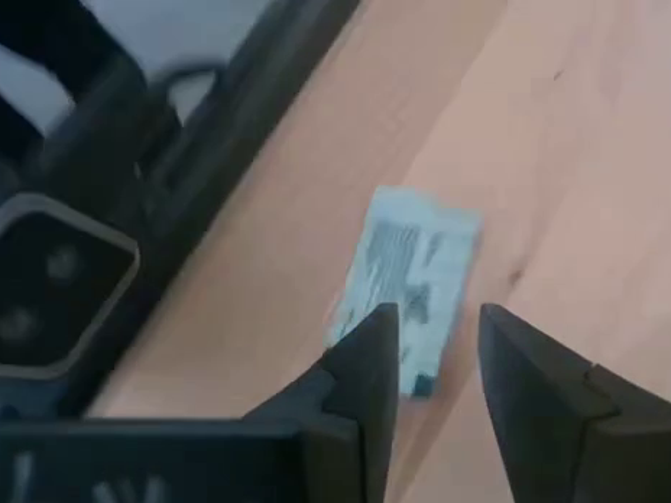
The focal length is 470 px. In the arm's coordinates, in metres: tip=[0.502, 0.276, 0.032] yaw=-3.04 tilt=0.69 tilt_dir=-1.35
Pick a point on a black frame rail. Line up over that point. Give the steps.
Black frame rail: pixel (204, 130)
Going straight down, the gripper lands at: (436, 353)
Gap right in the image ≈ -0.078 m
Gap up in the image ≈ 0.075 m
Image right, in the arm's axes = (cos(yaw), sin(yaw)) = (cos(-3.04), sin(-3.04)) = (-0.995, -0.101)
Image up, in the arm's axes = (-sin(yaw), cos(yaw)) = (0.101, -0.995)
Move = gap right × image right + gap up × image up = -0.078 × (-0.995, -0.101) + 0.075 × (0.101, -0.995) = (0.085, -0.067) m
Goal = tip + move = (0.502, 0.276) + (0.085, -0.067) = (0.587, 0.209) m
Distance to move = √(0.085² + (-0.067)²) = 0.108 m
Lined up before the move (within 0.02 m)? 0.108 ≥ 0.02, so no
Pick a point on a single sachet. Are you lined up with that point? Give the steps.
Single sachet: pixel (407, 278)
Going straight down, the gripper lands at: (436, 353)
Gap right in the image ≈ -0.009 m
Gap up in the image ≈ 0.023 m
Image right, in the arm's axes = (cos(yaw), sin(yaw)) = (cos(-3.04), sin(-3.04)) = (-0.995, -0.101)
Image up, in the arm's axes = (-sin(yaw), cos(yaw)) = (0.101, -0.995)
Move = gap right × image right + gap up × image up = -0.009 × (-0.995, -0.101) + 0.023 × (0.101, -0.995) = (0.011, -0.022) m
Goal = tip + move = (0.502, 0.276) + (0.011, -0.022) = (0.513, 0.254) m
Distance to move = √(0.011² + (-0.022)²) = 0.025 m
Lined up (within 0.02 m)? 0.025 ≥ 0.02, so no
